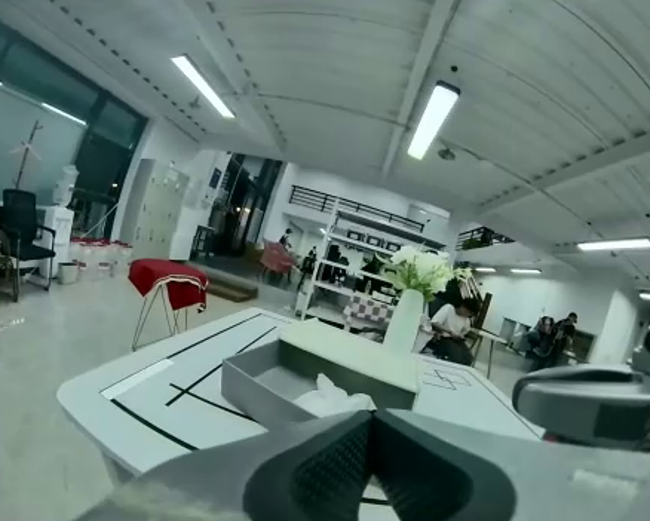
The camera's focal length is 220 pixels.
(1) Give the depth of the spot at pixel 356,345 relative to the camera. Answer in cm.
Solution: 38.3 centimetres
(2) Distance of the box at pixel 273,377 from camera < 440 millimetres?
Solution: yep
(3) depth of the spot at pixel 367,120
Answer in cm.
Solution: 246.6 centimetres
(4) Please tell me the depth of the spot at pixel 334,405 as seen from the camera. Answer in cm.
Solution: 24.7 centimetres
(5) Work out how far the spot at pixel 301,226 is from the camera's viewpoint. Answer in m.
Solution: 4.376 metres
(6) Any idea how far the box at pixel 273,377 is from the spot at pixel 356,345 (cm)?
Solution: 15.6 centimetres
